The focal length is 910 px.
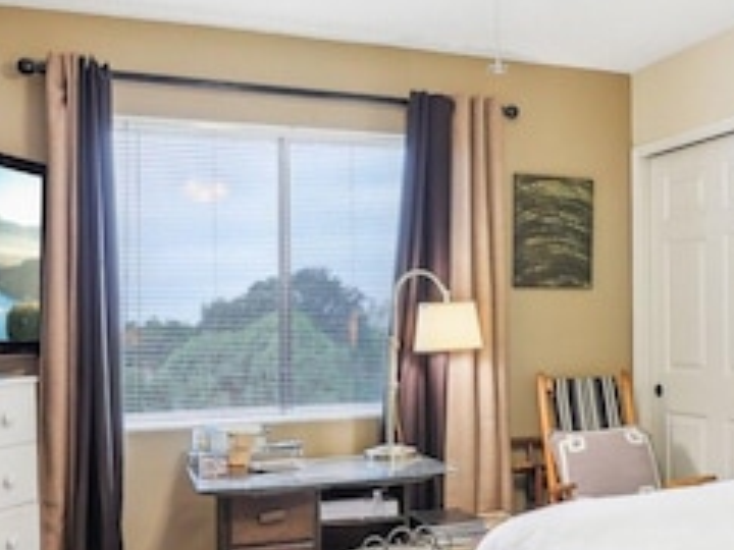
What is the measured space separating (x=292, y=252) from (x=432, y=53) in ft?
3.71

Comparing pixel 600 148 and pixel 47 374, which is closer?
pixel 47 374

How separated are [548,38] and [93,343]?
2314 millimetres

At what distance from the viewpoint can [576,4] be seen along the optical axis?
11.8 feet

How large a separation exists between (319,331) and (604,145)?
172cm

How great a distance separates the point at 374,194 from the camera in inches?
165

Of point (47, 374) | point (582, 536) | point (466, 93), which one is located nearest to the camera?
point (582, 536)

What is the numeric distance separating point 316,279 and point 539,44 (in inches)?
57.4

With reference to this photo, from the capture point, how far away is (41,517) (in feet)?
11.4

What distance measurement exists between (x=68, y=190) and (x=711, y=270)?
8.99 ft

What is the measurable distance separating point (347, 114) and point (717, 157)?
167 cm

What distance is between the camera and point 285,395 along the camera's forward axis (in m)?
4.04

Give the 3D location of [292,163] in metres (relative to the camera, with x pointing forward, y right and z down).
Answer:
(4.08, -0.32, -0.48)

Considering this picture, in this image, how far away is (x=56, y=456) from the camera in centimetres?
351

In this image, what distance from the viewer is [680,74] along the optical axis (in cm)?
420

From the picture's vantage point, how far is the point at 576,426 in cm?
420

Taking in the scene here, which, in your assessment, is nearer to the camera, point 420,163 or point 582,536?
point 582,536

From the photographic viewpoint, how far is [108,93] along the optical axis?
372 centimetres

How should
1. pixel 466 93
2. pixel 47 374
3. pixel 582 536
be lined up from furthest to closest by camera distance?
1. pixel 466 93
2. pixel 47 374
3. pixel 582 536

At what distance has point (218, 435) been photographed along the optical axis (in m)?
3.64

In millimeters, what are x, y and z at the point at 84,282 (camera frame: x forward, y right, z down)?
(3609, -1076, 38)

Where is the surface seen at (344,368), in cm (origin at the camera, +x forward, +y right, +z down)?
(410, -9, 43)
